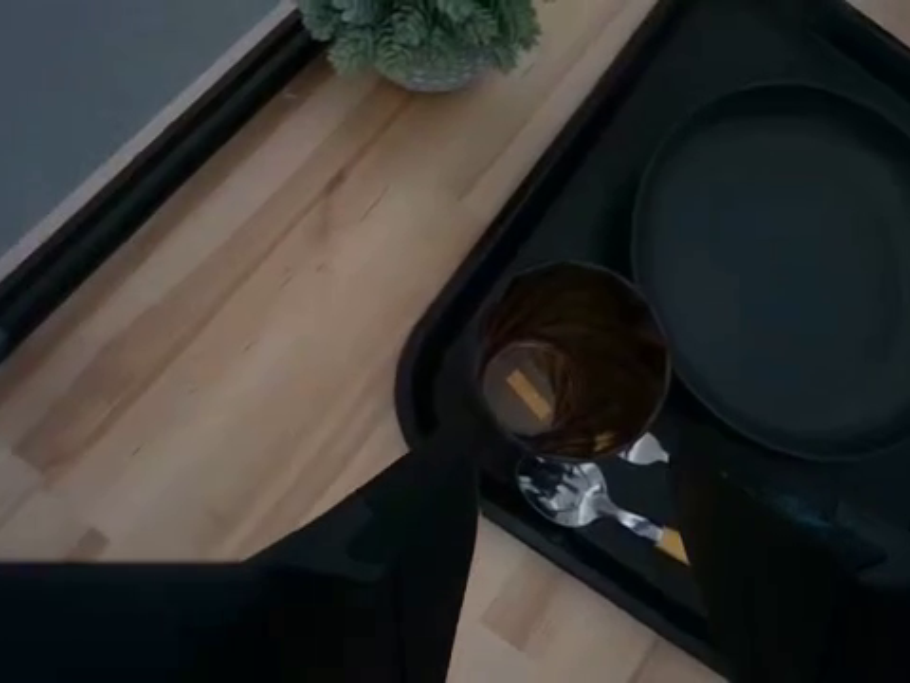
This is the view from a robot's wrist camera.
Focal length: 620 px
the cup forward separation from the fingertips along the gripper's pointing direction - 0.24 m
